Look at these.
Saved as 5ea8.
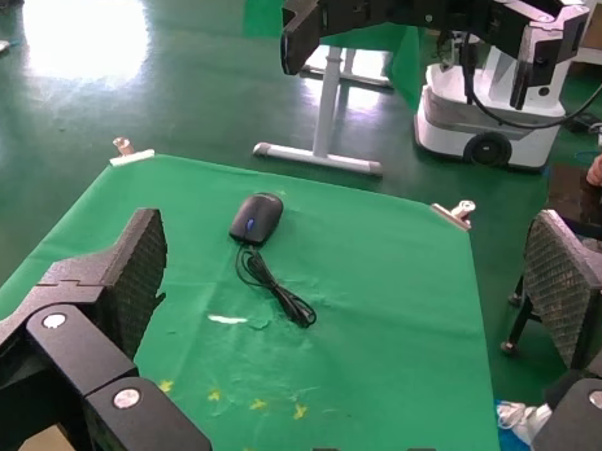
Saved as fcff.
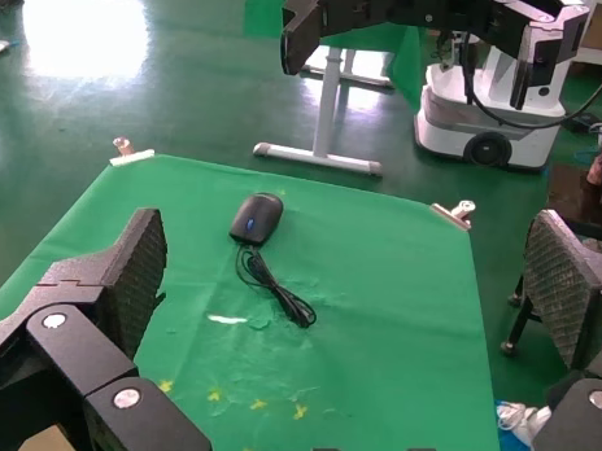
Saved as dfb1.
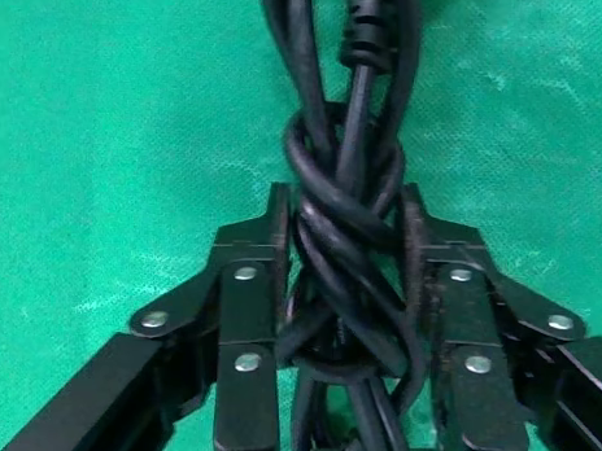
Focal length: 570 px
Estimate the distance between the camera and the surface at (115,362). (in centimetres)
9.9

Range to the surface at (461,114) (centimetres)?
15.8

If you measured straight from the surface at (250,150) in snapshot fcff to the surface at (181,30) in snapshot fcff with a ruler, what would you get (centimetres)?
150.2

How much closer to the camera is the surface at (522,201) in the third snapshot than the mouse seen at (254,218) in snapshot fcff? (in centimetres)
70.3

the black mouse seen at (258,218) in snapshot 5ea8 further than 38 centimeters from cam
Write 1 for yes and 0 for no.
1

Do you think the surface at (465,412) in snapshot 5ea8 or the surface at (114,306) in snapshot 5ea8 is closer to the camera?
surface at (114,306) in snapshot 5ea8

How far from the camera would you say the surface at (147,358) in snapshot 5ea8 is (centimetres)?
65.9

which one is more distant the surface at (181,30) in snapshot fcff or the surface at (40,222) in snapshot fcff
surface at (181,30) in snapshot fcff

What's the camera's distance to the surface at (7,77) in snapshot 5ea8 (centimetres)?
271.8

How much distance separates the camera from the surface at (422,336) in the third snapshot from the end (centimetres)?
72.0

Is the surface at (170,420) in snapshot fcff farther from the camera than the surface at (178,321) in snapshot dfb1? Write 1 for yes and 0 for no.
0

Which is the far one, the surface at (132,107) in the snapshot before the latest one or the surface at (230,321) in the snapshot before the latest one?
surface at (132,107) in the snapshot before the latest one

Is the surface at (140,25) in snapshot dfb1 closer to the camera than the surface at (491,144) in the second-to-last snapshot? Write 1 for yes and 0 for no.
1

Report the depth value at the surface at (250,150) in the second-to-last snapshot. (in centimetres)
234.6

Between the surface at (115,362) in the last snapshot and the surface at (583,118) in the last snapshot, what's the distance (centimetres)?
13.2

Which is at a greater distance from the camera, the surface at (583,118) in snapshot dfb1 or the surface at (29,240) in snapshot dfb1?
surface at (29,240) in snapshot dfb1

